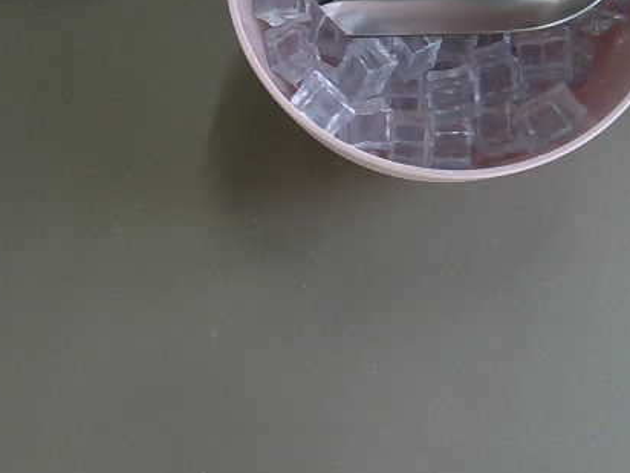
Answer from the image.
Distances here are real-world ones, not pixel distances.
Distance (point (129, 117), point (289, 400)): 18.1 centimetres
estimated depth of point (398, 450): 37.0 centimetres
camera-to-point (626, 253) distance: 38.6 centimetres
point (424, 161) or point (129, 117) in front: point (424, 161)
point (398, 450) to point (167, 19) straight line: 27.3 centimetres
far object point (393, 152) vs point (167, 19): point (167, 19)
